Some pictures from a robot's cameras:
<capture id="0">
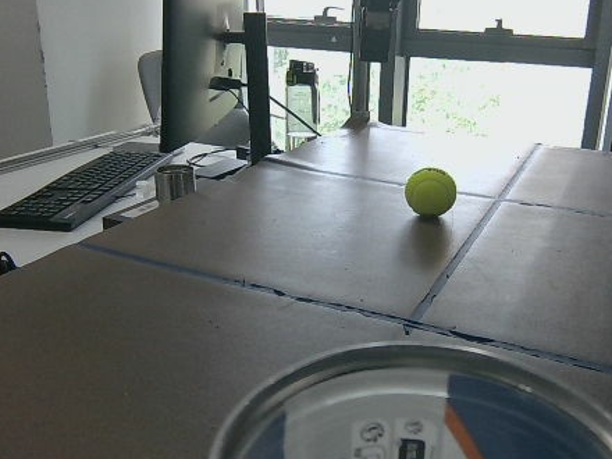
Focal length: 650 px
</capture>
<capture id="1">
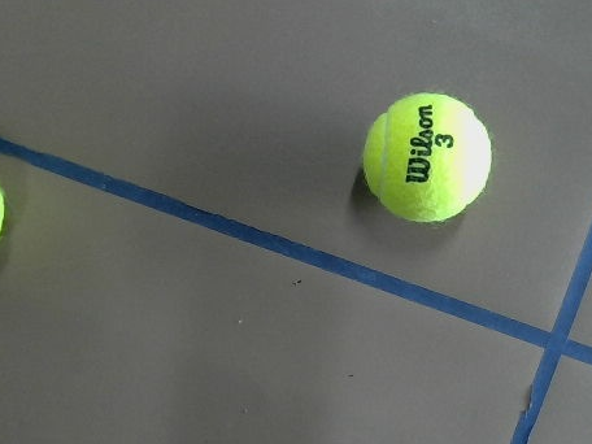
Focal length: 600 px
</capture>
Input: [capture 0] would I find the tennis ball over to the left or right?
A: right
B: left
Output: A
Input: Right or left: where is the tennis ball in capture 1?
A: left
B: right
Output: B
